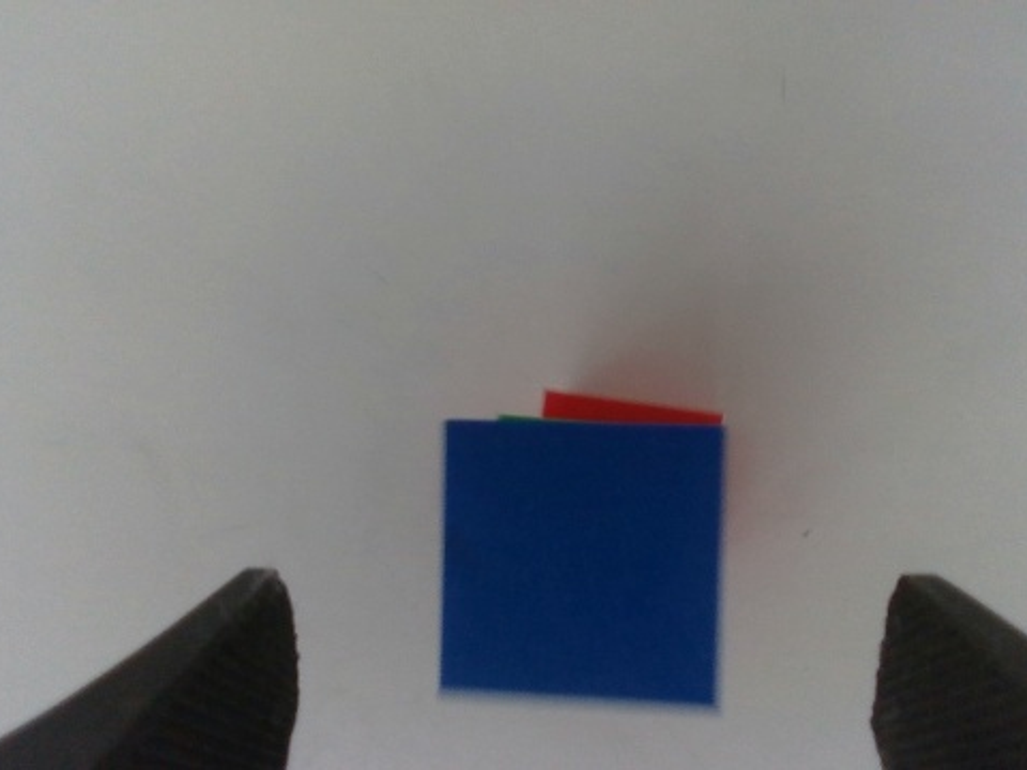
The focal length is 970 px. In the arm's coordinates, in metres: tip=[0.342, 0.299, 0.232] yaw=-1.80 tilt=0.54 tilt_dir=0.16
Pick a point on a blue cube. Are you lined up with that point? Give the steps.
Blue cube: pixel (585, 561)
Going straight down, the gripper lands at: (646, 597)
Offset right in the image ≈ -0.011 m
Offset up in the image ≈ 0.007 m
Image right, in the arm's axes = (cos(yaw), sin(yaw)) = (cos(-1.80), sin(-1.80)) = (-0.227, -0.974)
Image up, in the arm's axes = (-sin(yaw), cos(yaw)) = (0.974, -0.227)
Move = offset right · image right + offset up · image up = -0.011 · (-0.227, -0.974) + 0.007 · (0.974, -0.227) = (0.009, 0.009) m
New position = tip + move = (0.342, 0.299) + (0.009, 0.009) = (0.351, 0.308) m
Distance to move = √(0.009² + 0.009²) = 0.013 m
Lined up (within 0.02 m)? 0.013 < 0.02, so yes
